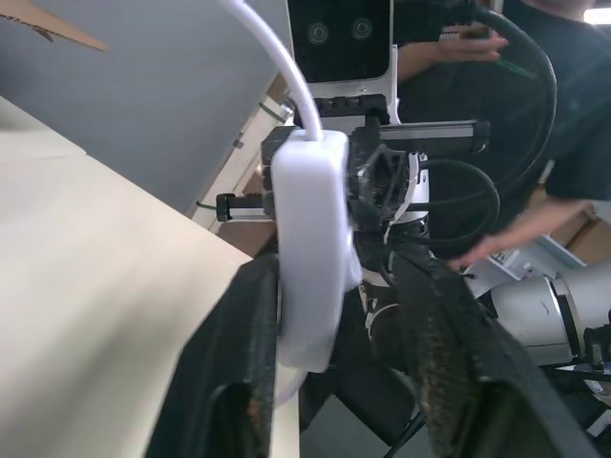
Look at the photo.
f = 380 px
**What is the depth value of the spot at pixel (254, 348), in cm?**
It's 6.4 centimeters away.

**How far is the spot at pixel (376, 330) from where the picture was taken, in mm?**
Its depth is about 333 millimeters.

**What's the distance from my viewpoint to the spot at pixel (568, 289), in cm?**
The camera is 28.2 centimeters from the spot at pixel (568, 289).

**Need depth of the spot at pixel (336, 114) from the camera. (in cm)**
15.7 centimeters or so.

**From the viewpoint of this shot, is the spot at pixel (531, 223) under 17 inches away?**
No.

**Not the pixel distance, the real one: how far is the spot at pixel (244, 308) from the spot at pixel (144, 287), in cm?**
They're about 41.4 centimeters apart.

